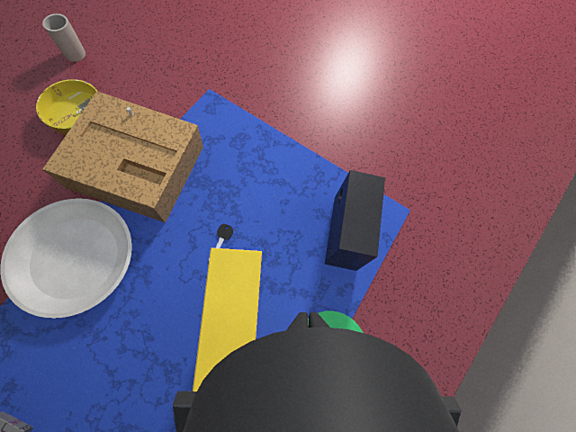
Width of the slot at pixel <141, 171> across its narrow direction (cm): 1.7
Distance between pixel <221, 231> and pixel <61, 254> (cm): 19.0
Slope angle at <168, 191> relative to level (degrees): 89
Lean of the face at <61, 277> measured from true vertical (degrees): 90
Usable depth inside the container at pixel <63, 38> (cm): 4.9
